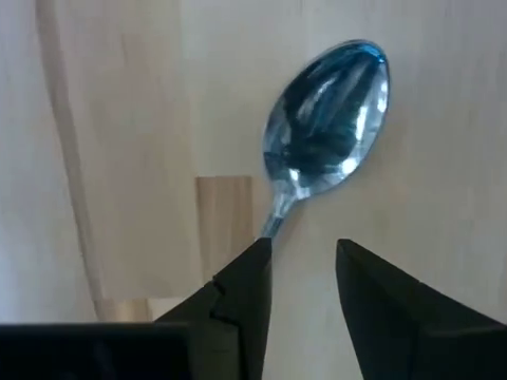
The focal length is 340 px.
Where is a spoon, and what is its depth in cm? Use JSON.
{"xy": [329, 112], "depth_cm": 11.8}
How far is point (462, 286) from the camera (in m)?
0.142
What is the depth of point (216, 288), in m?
0.071
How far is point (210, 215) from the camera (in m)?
0.131
